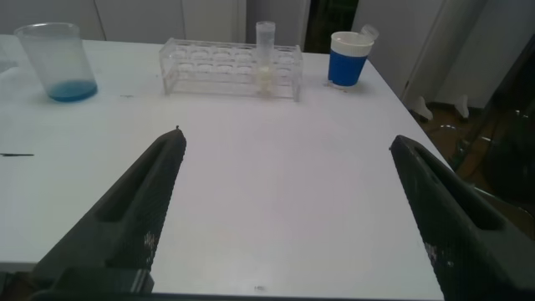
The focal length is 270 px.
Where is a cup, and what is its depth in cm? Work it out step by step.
Pixel: (51, 41)
Edges: (44, 23), (68, 101)
Span in pixels = sqrt((68 - 44)**2 + (101 - 23)**2) = 82 px
Actual span ~ 12.1 cm
Distance from the camera = focal length * actual span / span in pixels = 270 * 12.1 / 82 = 39.8 cm
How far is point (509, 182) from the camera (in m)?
1.293
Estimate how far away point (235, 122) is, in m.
0.425
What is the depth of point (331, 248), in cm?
27.1
